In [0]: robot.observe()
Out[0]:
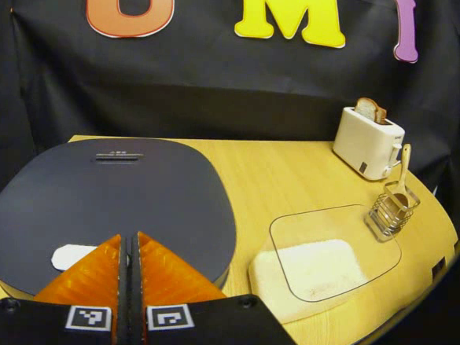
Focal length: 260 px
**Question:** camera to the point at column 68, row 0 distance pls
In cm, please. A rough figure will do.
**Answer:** around 44 cm

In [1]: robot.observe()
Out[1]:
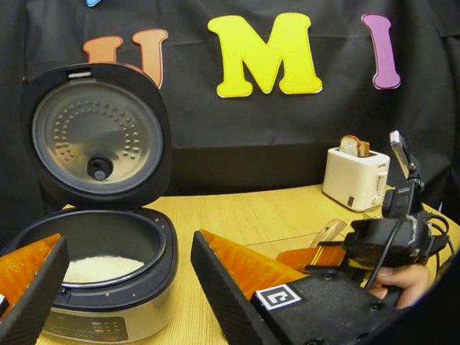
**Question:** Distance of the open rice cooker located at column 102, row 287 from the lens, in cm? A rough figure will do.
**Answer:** around 19 cm

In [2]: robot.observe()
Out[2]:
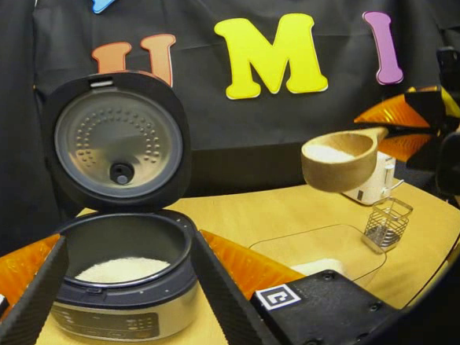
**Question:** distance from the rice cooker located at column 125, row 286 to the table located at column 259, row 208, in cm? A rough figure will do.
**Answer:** around 54 cm

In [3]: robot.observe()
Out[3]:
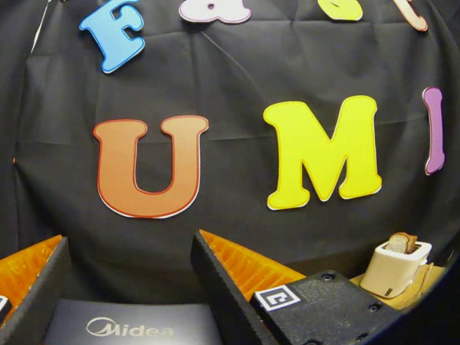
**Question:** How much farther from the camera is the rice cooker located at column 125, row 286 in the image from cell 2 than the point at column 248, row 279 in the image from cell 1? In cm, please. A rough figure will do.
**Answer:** 11 cm

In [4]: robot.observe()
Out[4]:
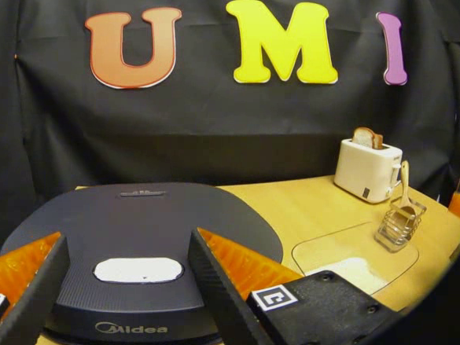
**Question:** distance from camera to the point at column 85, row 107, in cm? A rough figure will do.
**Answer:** around 61 cm

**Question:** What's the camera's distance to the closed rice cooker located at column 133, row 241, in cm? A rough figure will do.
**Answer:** around 18 cm

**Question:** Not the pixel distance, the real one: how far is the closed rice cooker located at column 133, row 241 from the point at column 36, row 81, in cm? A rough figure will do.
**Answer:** around 76 cm

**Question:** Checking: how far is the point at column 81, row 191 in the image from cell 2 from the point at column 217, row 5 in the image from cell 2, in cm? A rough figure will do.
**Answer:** around 75 cm

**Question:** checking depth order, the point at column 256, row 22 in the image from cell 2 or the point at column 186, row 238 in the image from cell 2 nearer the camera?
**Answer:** the point at column 186, row 238 in the image from cell 2

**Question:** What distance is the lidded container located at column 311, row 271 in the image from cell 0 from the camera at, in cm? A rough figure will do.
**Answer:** around 34 cm

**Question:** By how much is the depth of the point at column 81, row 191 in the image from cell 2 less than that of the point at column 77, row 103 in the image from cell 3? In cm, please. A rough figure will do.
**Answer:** 24 cm

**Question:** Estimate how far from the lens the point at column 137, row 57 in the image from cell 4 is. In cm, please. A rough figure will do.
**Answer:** around 62 cm

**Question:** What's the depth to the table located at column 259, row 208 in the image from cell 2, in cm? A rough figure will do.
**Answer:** around 72 cm

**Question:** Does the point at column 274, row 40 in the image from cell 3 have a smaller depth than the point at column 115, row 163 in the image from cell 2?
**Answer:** nope

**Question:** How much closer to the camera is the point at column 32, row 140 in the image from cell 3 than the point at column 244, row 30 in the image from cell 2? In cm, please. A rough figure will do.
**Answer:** 13 cm

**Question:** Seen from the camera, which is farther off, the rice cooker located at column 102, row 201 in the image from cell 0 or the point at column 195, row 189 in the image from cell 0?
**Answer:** the point at column 195, row 189 in the image from cell 0

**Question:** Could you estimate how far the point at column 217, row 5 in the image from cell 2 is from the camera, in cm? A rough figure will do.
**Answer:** around 65 cm

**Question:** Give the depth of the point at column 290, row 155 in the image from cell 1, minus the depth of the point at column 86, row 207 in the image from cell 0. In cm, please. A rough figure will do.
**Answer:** 65 cm

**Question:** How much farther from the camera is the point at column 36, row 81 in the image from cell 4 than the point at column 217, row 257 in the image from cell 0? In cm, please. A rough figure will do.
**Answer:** 41 cm

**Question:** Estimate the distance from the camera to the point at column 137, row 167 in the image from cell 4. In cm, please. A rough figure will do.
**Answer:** around 73 cm

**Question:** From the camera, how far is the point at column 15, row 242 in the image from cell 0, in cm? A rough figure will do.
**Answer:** around 11 cm

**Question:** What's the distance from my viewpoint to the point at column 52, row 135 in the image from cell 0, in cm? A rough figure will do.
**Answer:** around 69 cm

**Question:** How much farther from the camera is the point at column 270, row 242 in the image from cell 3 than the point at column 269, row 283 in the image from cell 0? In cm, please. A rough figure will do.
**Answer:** 31 cm

